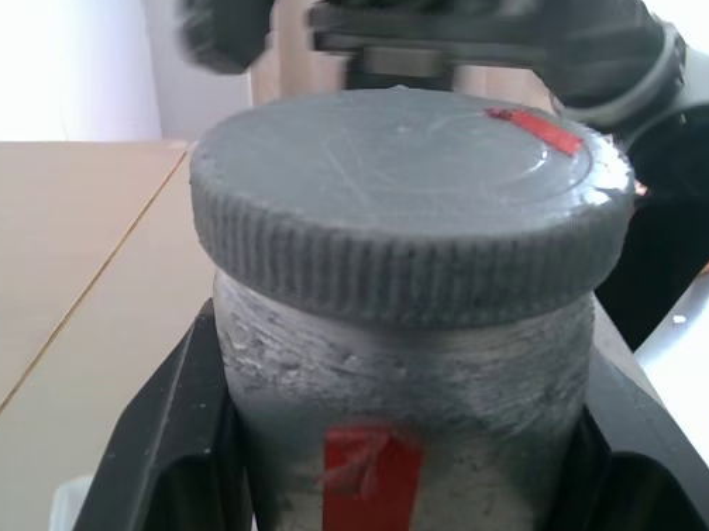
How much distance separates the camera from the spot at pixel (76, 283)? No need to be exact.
0.43 m

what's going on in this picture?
a scuffed grey container with a screw-on lid and bits of red tape is between the black gripper fingers, with a robot arm or similar black and grey equipment behind it.

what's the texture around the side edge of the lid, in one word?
ridged

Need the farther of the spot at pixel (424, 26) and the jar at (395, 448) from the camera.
the spot at pixel (424, 26)

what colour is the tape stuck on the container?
it's red

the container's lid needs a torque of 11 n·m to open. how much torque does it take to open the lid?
11 n·m

